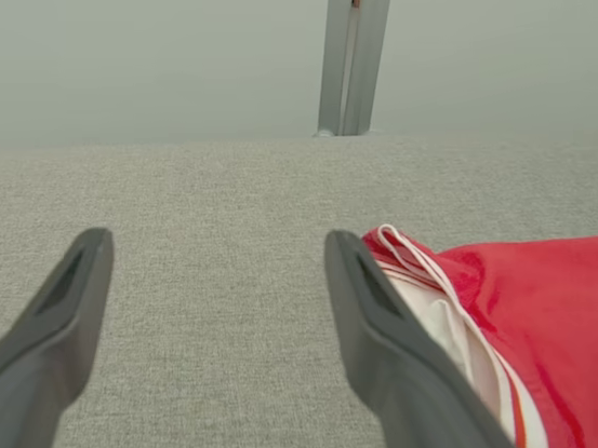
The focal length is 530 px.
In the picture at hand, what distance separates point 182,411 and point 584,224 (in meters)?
0.285

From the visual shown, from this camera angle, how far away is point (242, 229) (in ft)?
1.105

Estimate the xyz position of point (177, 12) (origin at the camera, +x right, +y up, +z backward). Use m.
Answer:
(-0.158, 0.282, -0.673)

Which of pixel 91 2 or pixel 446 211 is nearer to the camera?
pixel 446 211

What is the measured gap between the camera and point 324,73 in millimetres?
759

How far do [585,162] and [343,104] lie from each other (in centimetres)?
38.8

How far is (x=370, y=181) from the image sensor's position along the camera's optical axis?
15.91 inches

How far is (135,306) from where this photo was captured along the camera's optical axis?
27.3 centimetres

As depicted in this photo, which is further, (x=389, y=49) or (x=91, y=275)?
(x=389, y=49)

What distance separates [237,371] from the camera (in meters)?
0.245

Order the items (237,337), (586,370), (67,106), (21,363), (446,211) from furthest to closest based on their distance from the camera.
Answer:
1. (67,106)
2. (446,211)
3. (237,337)
4. (586,370)
5. (21,363)

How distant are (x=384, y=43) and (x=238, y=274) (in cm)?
54.4

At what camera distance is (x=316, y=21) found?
0.716 m

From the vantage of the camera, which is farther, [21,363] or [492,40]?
[492,40]

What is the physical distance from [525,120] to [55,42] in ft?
2.254

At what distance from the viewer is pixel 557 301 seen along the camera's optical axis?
0.870ft

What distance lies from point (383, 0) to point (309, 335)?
0.574 meters

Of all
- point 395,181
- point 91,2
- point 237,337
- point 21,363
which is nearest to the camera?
point 21,363

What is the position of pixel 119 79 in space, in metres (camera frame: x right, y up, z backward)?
(-0.250, 0.205, -0.705)

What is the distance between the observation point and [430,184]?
1.330 feet

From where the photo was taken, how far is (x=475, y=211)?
1.221 ft

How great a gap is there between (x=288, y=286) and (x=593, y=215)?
0.216 meters

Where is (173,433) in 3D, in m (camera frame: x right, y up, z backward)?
(-0.052, -0.089, -0.217)
